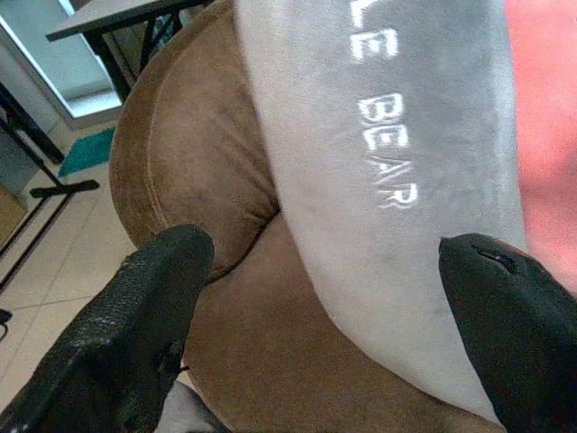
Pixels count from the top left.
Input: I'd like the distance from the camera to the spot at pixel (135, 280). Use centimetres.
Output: 6.7 cm
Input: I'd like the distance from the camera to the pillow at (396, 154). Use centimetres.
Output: 19.0 cm
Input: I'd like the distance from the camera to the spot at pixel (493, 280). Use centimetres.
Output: 7.6 cm
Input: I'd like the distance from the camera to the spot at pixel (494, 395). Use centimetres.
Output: 7.8 cm
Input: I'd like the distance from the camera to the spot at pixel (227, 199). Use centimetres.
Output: 60.5 cm
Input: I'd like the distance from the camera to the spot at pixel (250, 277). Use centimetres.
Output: 60.8 cm
